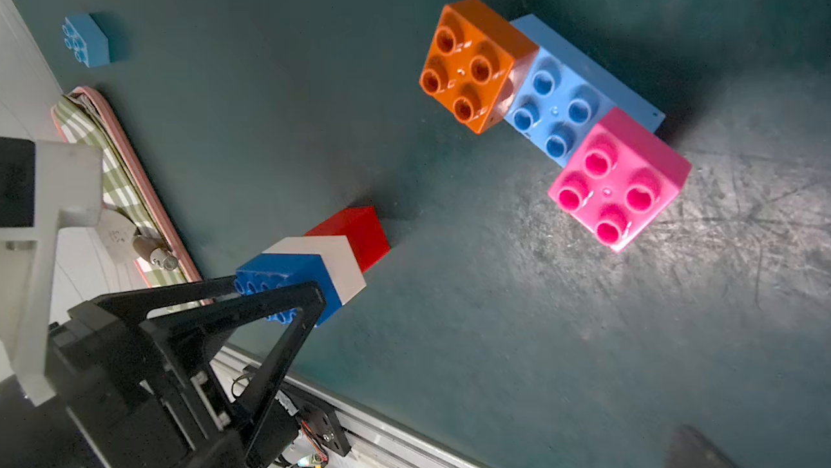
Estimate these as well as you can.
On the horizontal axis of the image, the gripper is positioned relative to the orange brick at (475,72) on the left.
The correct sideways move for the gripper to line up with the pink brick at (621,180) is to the right.
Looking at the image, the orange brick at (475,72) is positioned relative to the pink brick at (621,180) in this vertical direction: up.
